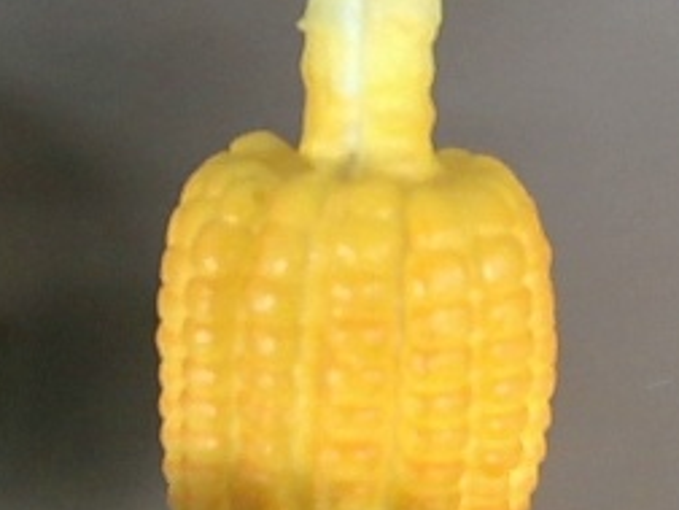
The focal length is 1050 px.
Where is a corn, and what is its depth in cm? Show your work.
Position in the image: (354, 276)
Opposite edges: (160, 350), (553, 350)
Size in the image = 553 - 160 = 393 px
Actual size ≈ 4.6 cm
Distance = focal length × actual size / size in the image = 1050 × 4.6 / 393 = 12.3 cm
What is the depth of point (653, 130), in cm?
35.8
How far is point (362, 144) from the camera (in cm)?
12.5
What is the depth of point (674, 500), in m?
0.416
